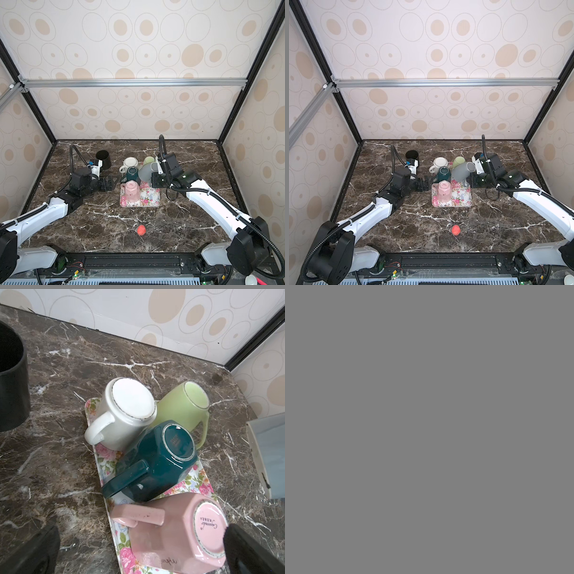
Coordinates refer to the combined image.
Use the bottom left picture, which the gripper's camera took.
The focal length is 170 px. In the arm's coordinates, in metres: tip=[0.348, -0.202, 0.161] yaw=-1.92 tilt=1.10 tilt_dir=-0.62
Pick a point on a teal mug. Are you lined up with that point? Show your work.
Teal mug: pixel (159, 458)
Spot straight below the gripper: (82, 547)
Offset right in the image: about 0.047 m
Offset up in the image: about 0.075 m
Image right, in the arm's axes = (cos(yaw), sin(yaw)) = (cos(-1.92), sin(-1.92)) = (-0.342, -0.940)
Image up, in the arm's axes = (-sin(yaw), cos(yaw)) = (0.940, -0.342)
Move = offset right * image right + offset up * image up = 0.047 * (-0.342, -0.940) + 0.075 * (0.940, -0.342) = (0.054, -0.070) m
Target = tip + move = (0.348, -0.202) + (0.054, -0.070) = (0.402, -0.272) m
Length of the move = sqrt(0.054^2 + (-0.070)^2) = 0.088 m
Lined up (within 0.02 m)? 0.088 >= 0.02, so no
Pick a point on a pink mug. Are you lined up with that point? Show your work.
Pink mug: pixel (175, 536)
Spot straight below the gripper: (82, 547)
Offset right in the image: about 0.066 m
Offset up in the image: about 0.006 m
Image right, in the arm's axes = (cos(yaw), sin(yaw)) = (cos(-1.92), sin(-1.92)) = (-0.342, -0.940)
Image up, in the arm's axes = (-sin(yaw), cos(yaw)) = (0.940, -0.342)
Move = offset right * image right + offset up * image up = 0.066 * (-0.342, -0.940) + 0.006 * (0.940, -0.342) = (-0.017, -0.064) m
Target = tip + move = (0.348, -0.202) + (-0.017, -0.064) = (0.331, -0.266) m
Length of the move = sqrt((-0.017)^2 + (-0.064)^2) = 0.066 m
Lined up (within 0.02 m)? 0.066 >= 0.02, so no
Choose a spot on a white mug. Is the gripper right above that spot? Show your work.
White mug: pixel (125, 413)
Spot straight below the gripper: (82, 547)
Offset right in the image: about 0.014 m
Offset up in the image: about 0.138 m
Image right, in the arm's axes = (cos(yaw), sin(yaw)) = (cos(-1.92), sin(-1.92)) = (-0.342, -0.940)
Image up, in the arm's axes = (-sin(yaw), cos(yaw)) = (0.940, -0.342)
Move = offset right * image right + offset up * image up = 0.014 * (-0.342, -0.940) + 0.138 * (0.940, -0.342) = (0.125, -0.060) m
Target = tip + move = (0.348, -0.202) + (0.125, -0.060) = (0.473, -0.262) m
Length of the move = sqrt(0.125^2 + (-0.060)^2) = 0.139 m
Lined up (within 0.02 m)? 0.139 >= 0.02, so no
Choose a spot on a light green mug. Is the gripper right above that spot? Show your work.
Light green mug: pixel (183, 406)
Spot straight below the gripper: (82, 547)
Offset right in the image: about 0.107 m
Offset up in the image: about 0.179 m
Image right, in the arm's axes = (cos(yaw), sin(yaw)) = (cos(-1.92), sin(-1.92)) = (-0.342, -0.940)
Image up, in the arm's axes = (-sin(yaw), cos(yaw)) = (0.940, -0.342)
Move = offset right * image right + offset up * image up = 0.107 * (-0.342, -0.940) + 0.179 * (0.940, -0.342) = (0.132, -0.162) m
Target = tip + move = (0.348, -0.202) + (0.132, -0.162) = (0.480, -0.364) m
Length of the move = sqrt(0.132^2 + (-0.162)^2) = 0.209 m
Lined up (within 0.02 m)? 0.209 >= 0.02, so no
